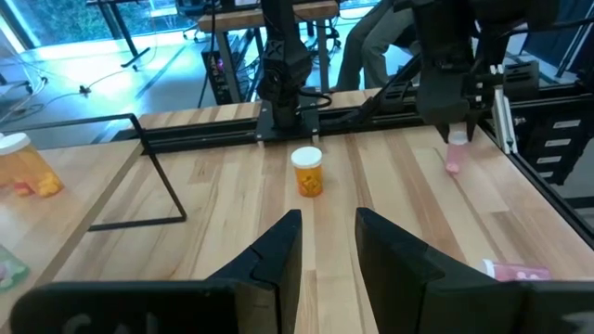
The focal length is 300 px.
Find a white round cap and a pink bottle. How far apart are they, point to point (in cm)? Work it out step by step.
White round cap: at (306, 157), depth ≈ 44.0 cm
Pink bottle: at (458, 138), depth ≈ 41.7 cm
Offset in the image plane ≈ 21.3 cm
Depth offset = 44.0 - 41.7 = 2.3 cm
Straight-line distance = √(offset in the image plane² + depth offset²) = √(21.3² + 2.3²) = 21.4 cm
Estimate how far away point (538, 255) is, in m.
0.345
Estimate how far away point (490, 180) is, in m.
0.449
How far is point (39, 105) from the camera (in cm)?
300.7
